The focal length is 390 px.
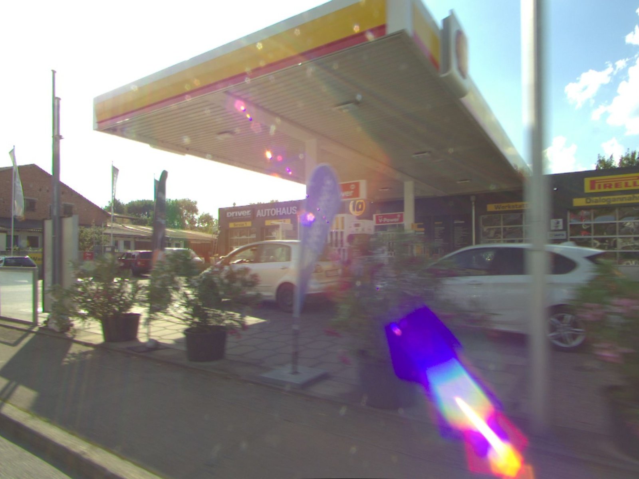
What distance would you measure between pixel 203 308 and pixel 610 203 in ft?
64.4

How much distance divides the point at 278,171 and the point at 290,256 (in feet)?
28.3

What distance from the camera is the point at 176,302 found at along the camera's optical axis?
14.3 feet

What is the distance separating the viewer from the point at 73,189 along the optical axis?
4643 cm

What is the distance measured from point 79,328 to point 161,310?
356cm

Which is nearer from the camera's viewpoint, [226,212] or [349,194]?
[349,194]

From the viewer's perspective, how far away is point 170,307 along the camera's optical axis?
4251 mm

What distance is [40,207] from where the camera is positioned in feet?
142

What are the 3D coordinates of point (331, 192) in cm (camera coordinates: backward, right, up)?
(-468, 15, 53)

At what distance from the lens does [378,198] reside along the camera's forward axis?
24.2m

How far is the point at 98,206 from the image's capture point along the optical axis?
162ft

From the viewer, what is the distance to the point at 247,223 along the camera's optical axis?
3091 cm

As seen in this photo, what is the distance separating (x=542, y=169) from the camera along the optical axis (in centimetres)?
268

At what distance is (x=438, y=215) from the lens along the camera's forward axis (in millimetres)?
22115

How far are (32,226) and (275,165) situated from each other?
101ft

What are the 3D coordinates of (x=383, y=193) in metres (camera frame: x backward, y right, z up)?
(-21.98, 3.65, 2.49)

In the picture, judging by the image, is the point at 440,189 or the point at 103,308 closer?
the point at 103,308

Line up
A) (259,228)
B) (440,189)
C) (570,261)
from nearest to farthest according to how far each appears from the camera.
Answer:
(570,261) → (440,189) → (259,228)

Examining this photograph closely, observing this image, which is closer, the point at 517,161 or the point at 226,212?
the point at 517,161

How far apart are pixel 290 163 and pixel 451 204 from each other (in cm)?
1079

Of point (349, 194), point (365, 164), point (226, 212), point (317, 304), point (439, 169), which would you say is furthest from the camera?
point (226, 212)

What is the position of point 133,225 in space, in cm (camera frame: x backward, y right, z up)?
(-5766, -2623, 185)

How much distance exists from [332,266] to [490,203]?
48.7 ft
